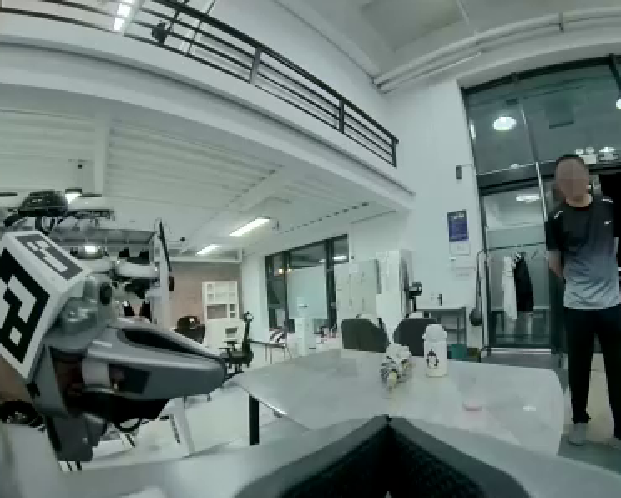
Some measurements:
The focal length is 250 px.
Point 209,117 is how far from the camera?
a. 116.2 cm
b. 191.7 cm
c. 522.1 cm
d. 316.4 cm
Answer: b.
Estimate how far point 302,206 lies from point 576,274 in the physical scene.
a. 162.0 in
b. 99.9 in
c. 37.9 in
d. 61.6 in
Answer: a.
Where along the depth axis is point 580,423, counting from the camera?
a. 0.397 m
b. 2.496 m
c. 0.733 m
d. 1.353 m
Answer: c.
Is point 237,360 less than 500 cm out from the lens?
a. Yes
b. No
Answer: a.
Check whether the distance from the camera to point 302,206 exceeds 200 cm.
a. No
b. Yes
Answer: b.
